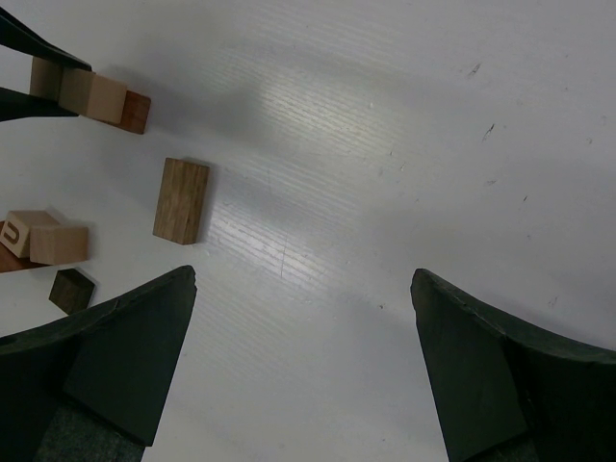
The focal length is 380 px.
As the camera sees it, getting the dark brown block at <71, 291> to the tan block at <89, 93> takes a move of 5.1 cm right, 14.4 cm up and 6.0 cm back.
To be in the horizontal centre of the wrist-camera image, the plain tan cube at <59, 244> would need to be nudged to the right.
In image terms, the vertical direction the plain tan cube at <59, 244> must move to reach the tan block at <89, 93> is up.
